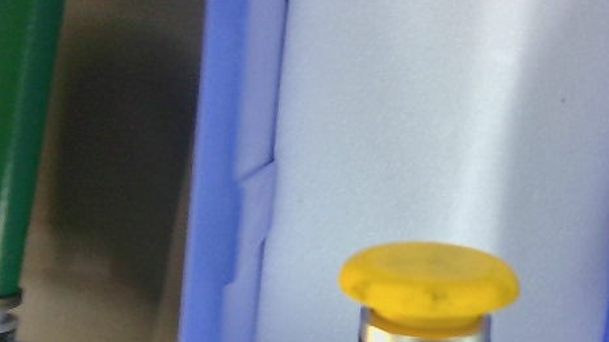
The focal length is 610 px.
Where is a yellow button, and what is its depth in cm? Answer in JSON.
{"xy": [417, 286], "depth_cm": 13.6}
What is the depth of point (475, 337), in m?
0.14
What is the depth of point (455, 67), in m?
0.30
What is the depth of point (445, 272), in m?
0.14
